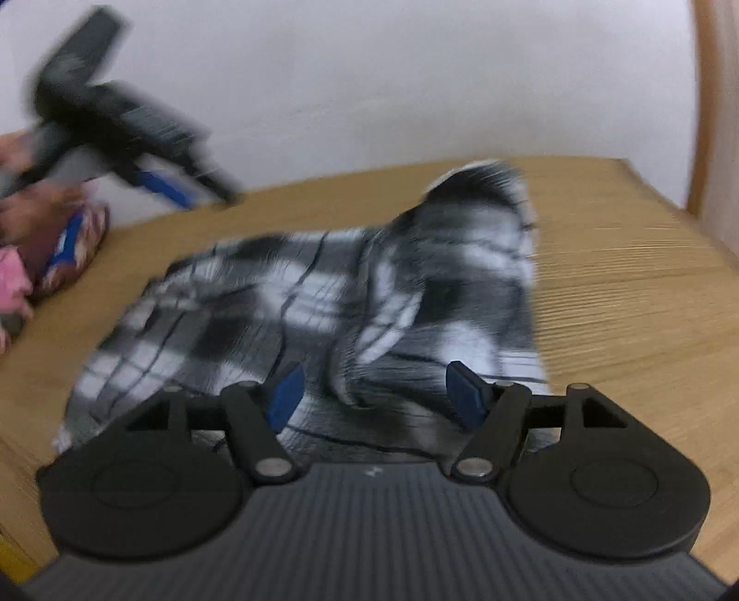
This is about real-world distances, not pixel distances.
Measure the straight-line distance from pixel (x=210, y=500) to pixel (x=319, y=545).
approx. 0.021 m
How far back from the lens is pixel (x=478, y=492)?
approx. 0.054 m
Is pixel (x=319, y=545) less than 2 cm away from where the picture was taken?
no
